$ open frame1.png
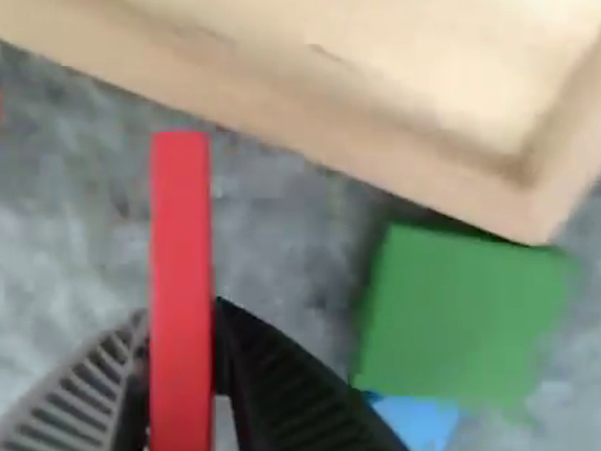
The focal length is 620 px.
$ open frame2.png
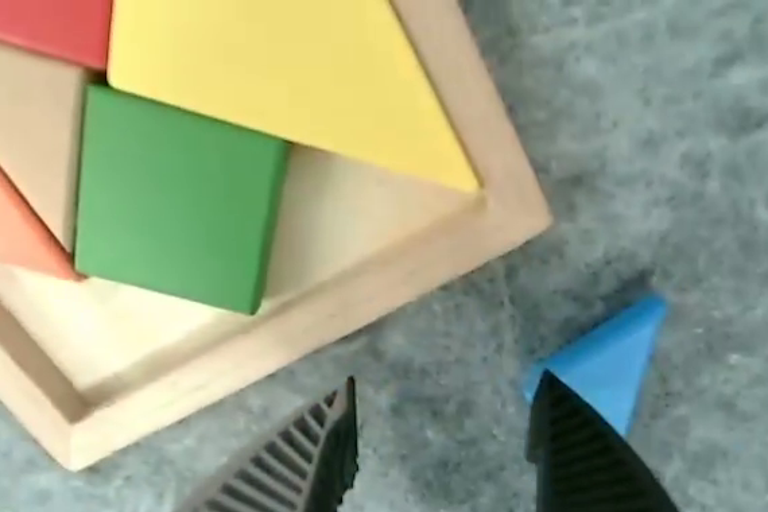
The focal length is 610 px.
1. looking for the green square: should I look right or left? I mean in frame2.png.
left
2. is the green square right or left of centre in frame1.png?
right
